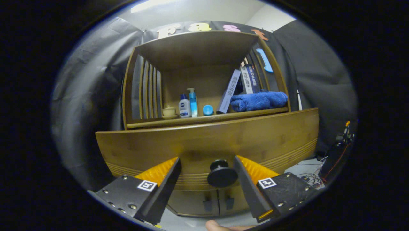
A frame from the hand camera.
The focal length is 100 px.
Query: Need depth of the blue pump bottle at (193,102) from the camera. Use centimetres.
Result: 58 cm.
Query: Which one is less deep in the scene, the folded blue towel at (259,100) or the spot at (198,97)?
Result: The folded blue towel at (259,100).
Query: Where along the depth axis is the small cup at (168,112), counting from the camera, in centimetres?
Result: 53 cm.
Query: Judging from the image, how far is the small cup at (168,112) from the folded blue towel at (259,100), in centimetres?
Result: 43 cm.
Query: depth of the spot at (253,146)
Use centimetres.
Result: 15 cm.
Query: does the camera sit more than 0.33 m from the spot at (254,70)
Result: Yes.
